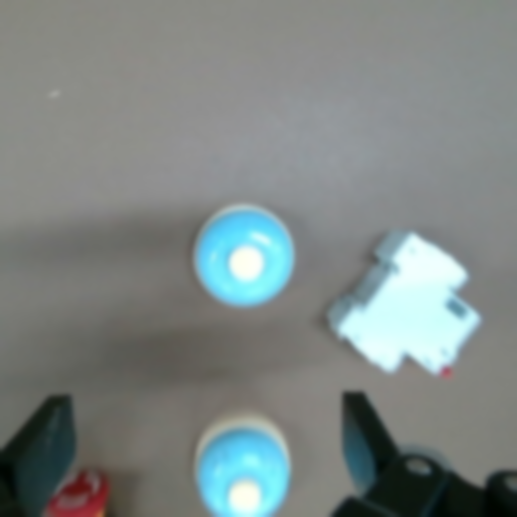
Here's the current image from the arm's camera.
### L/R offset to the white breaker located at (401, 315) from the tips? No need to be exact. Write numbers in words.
right: four inches

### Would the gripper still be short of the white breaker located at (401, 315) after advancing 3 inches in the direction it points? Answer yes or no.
yes

